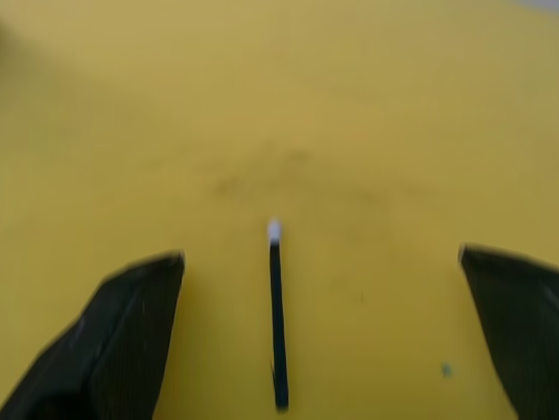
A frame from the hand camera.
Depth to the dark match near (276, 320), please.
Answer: 0.100 m.
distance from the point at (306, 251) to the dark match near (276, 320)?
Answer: 0.024 m.
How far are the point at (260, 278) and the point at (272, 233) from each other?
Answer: 0.015 m.
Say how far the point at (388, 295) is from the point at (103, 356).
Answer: 0.072 m.
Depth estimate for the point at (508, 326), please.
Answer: 0.080 m.
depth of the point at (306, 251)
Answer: 0.115 m.
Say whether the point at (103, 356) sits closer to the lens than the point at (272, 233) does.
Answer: Yes.
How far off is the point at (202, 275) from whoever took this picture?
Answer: 0.108 m.
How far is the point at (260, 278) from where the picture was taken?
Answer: 0.108 m.
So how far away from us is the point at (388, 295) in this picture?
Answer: 0.106 m.
